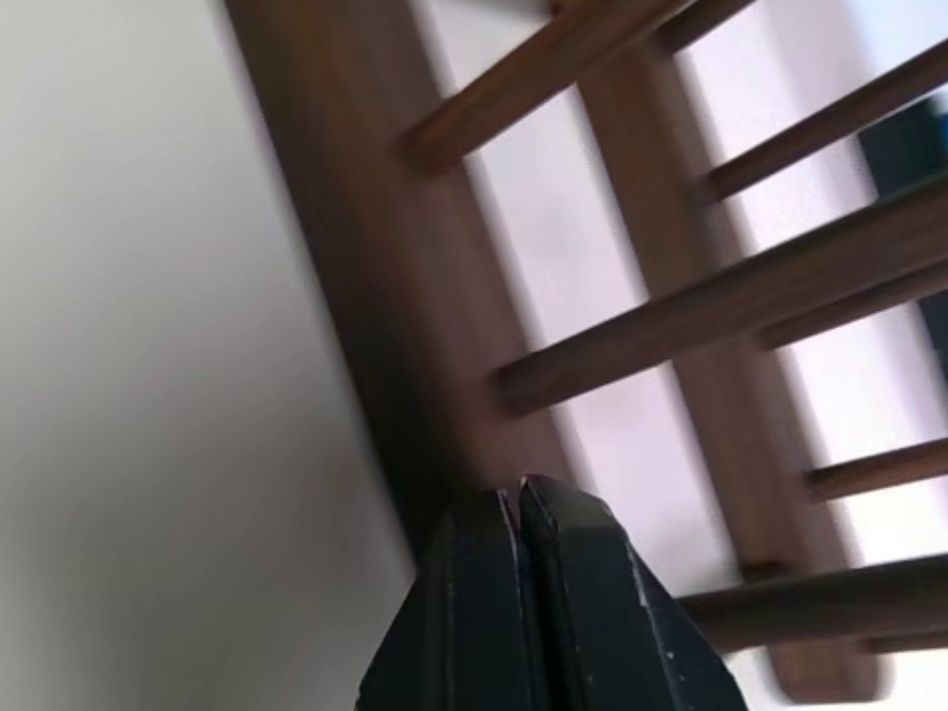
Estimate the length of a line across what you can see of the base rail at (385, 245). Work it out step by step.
Actual span ≈ 2.6 cm
Opposite edges: (315, 269), (480, 213)
Span in pixels = √((480 - 315)² + (269 - 213)²) = 174 px
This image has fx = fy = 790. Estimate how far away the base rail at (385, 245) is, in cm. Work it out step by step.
Depth = focal length · actual span / span in pixels = 790 · 2.6 / 174 = 11.8 cm
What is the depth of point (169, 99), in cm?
11.5
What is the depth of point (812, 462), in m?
0.18
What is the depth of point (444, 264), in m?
0.11
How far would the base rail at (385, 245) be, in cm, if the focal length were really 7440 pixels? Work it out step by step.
Depth = focal length · actual span / span in pixels = 7440 · 2.6 / 174 = 111.2 cm
